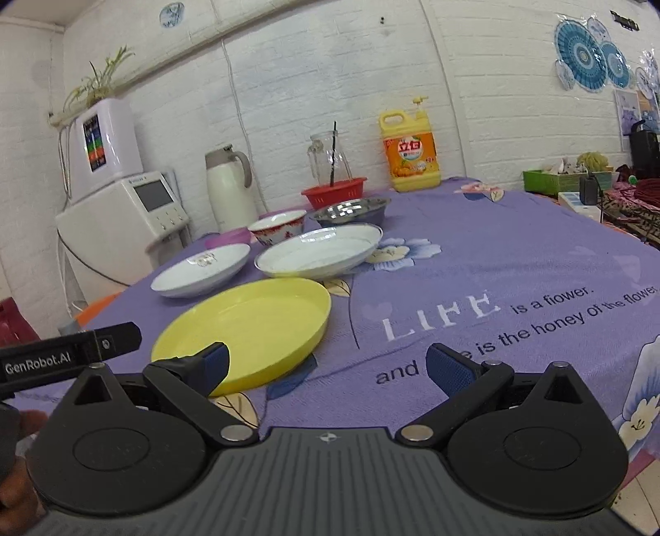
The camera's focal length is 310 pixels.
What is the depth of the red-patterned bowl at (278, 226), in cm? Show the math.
Actual size: about 9.7 cm
Edge pixels: (254, 236), (305, 216)
Size in the image = sqrt((305 - 254)^2 + (236 - 216)^2) = 55 px
Depth = focal length * actual size / size in the image = 310 * 9.7 / 55 = 54.7 cm
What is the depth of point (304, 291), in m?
0.315
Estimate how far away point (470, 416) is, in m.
0.062
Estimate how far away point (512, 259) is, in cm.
28.4
